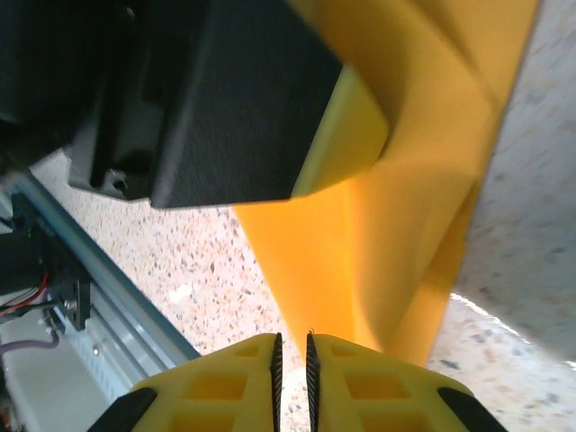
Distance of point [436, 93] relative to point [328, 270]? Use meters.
Point [436, 93] lies at a distance from point [328, 270] of about 0.075 meters.
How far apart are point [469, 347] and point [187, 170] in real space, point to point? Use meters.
The distance from point [469, 347] to point [187, 170] is 0.101 meters.
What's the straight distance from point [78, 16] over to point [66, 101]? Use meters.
Going straight from point [78, 16] to point [66, 101] covers 0.016 meters.
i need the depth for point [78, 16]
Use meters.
Point [78, 16] sits 0.063 meters from the camera.
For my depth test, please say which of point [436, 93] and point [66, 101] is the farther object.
Between point [436, 93] and point [66, 101], the object deeper in the scene is point [436, 93].
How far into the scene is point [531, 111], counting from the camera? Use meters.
The distance from the camera to point [531, 111] is 0.090 meters.
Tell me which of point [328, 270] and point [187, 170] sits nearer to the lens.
Of point [328, 270] and point [187, 170], the shallower in depth is point [187, 170].
